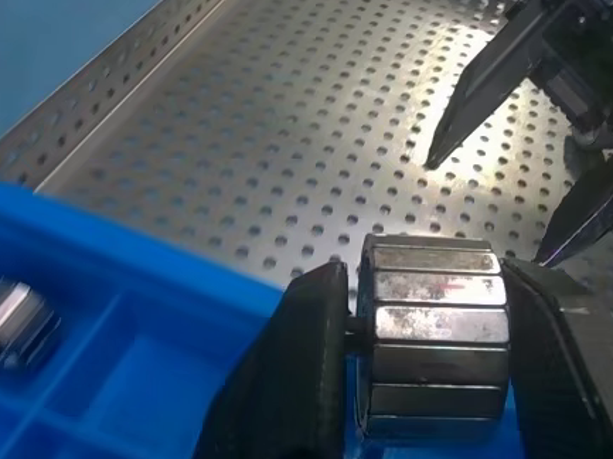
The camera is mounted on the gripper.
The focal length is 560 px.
How far apart, point to point, are the metal roller @ x=433, y=332 and pixel x=136, y=29? Round it. ~31 centimeters
Could you tell me how far apart pixel x=473, y=438 and pixel x=201, y=54 really are? Round it. ~33 centimeters
4 centimeters: is the metal roller @ x=433, y=332 farther than that from the camera? Answer yes or no. yes
Say the depth of pixel x=530, y=421. Round it. ~8 centimeters
Find the distance between pixel x=136, y=29 and the camera. Round it. ~33 centimeters
